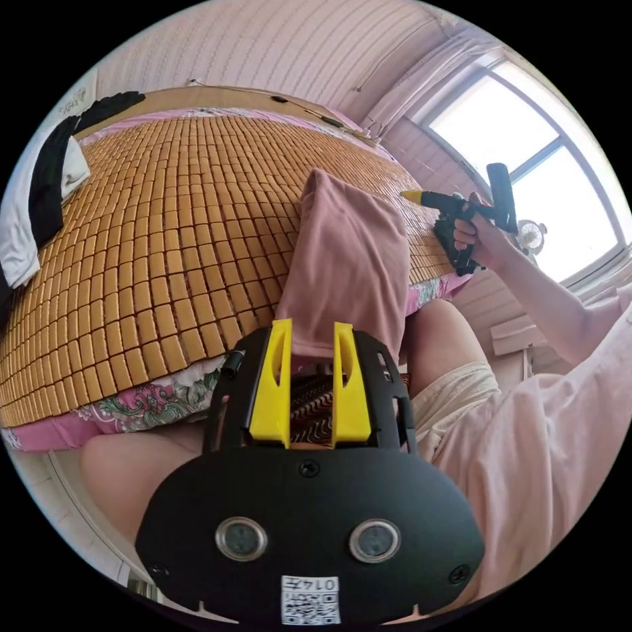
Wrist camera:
Query: For the surface at (191, 193) and the surface at (387, 156), whose distance to the camera is larger?
Result: The surface at (387, 156)
Query: So how far away from us is the surface at (182, 292) in this picture? (Unit: cm)
Result: 20.1 centimeters
Query: Tell me how far into the scene the surface at (413, 335) sits, measured from the camera. (Unit: cm)
Result: 44.4 centimeters
Query: Length of the straight line joining the surface at (268, 156) and the surface at (387, 156)? (Unit: cm)
Result: 107.8 centimeters
Query: Can you measure the surface at (373, 174) to the surface at (182, 292)? (Unit: cm)
Result: 83.5 centimeters
Query: depth of the surface at (268, 156)
(Unit: cm)
Result: 39.3 centimeters
Query: is the surface at (373, 174) nearer to camera compared to the surface at (263, 411)
Result: Nope
Query: What distance separates the surface at (263, 411) from the surface at (413, 335)? (Unit: cm)
Result: 46.5 centimeters
